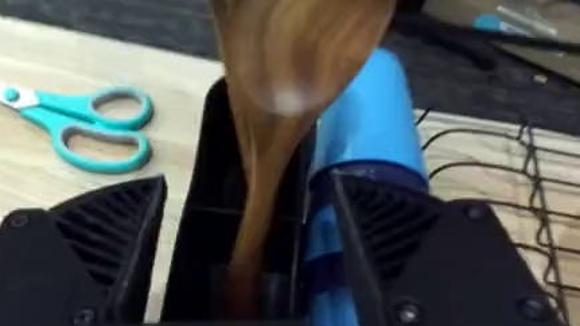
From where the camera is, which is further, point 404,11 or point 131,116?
point 404,11

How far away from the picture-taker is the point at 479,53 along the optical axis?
5.760 feet

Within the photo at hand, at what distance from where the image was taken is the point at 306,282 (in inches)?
11.10

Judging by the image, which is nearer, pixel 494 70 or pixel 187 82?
pixel 187 82

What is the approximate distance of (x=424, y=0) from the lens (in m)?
1.615

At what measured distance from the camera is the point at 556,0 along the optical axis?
1.807 meters

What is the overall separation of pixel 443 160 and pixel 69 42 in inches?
13.11

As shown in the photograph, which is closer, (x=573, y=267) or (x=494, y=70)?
(x=573, y=267)

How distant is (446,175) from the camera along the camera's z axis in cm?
40.9

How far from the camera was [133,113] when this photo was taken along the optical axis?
38.4 centimetres

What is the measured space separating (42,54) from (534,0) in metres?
1.808

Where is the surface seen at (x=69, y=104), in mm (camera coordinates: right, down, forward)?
(-173, -46, 368)

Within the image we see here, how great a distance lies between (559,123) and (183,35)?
1.241 meters

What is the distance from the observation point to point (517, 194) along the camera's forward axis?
0.413 m

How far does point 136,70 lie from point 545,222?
34.4cm

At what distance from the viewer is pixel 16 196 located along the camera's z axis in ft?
1.114

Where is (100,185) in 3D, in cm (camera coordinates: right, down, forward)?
(-14.1, 1.7, 35.4)
